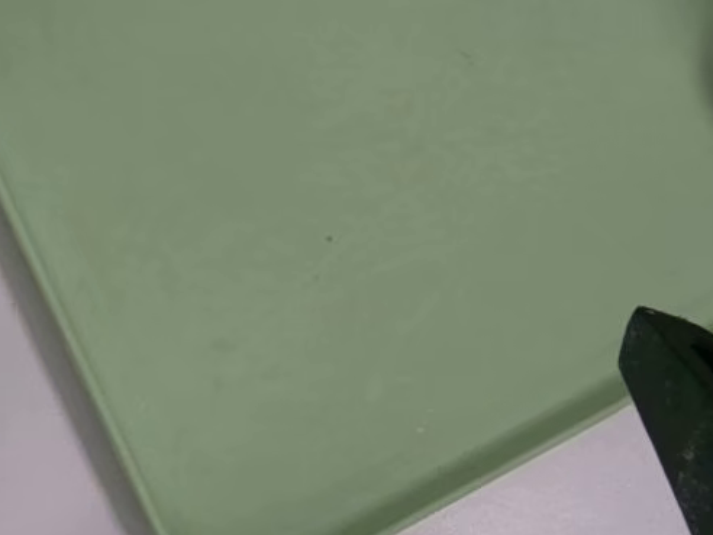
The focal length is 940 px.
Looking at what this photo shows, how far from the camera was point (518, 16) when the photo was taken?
33.5 cm

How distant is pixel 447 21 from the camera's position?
325mm

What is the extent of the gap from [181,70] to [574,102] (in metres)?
0.13

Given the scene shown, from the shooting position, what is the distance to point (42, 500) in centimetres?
24.9

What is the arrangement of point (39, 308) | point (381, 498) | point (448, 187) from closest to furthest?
1. point (39, 308)
2. point (381, 498)
3. point (448, 187)

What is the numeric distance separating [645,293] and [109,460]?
186 millimetres

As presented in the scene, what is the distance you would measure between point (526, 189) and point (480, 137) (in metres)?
0.02

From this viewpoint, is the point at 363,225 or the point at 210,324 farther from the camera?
the point at 363,225

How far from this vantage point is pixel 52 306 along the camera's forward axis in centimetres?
25.5

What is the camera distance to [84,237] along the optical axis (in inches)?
10.50

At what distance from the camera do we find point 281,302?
285 mm

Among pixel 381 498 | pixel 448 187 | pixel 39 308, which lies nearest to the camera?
pixel 39 308

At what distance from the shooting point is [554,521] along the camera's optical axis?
306 millimetres

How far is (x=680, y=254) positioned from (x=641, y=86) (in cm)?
5.9

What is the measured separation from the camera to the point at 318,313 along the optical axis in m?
0.29

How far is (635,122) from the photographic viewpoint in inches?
13.51

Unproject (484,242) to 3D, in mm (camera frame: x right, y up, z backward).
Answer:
(40, 7, -314)

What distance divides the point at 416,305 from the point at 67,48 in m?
0.13

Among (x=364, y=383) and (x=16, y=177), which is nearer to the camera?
(x=16, y=177)

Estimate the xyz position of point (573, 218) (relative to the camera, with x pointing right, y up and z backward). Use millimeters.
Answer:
(69, 15, -327)

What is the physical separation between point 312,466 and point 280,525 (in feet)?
0.07

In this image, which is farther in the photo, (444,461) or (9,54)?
(444,461)

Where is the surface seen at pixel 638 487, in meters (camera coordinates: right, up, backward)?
(0.091, -0.073, -0.319)
